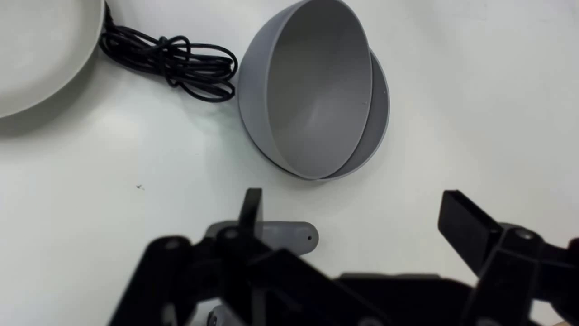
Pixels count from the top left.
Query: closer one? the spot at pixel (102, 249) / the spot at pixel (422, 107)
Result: The spot at pixel (102, 249).
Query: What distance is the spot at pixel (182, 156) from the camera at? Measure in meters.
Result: Approximately 0.358 m.
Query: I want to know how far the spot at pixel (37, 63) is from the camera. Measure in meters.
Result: Approximately 0.317 m.
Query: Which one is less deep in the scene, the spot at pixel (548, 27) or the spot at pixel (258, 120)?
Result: The spot at pixel (258, 120).
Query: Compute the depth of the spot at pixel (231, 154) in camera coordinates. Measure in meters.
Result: Approximately 0.374 m.
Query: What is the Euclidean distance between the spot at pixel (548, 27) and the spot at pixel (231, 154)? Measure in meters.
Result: Approximately 0.561 m.
